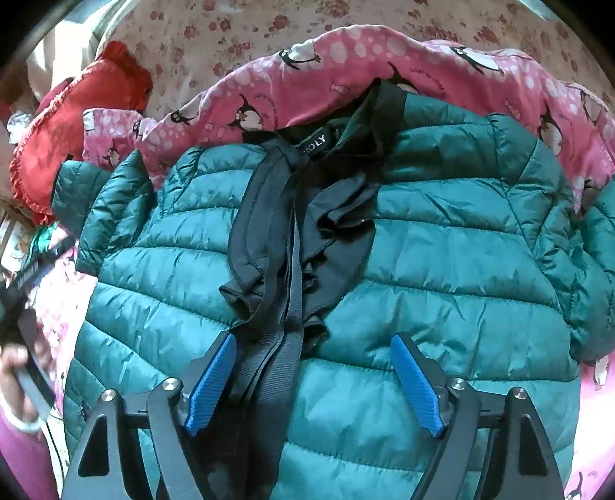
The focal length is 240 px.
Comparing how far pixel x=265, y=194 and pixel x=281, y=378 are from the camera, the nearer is pixel x=281, y=378.
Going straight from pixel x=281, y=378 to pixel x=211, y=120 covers 30.8 centimetres.
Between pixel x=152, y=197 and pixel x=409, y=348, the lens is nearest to pixel x=409, y=348.
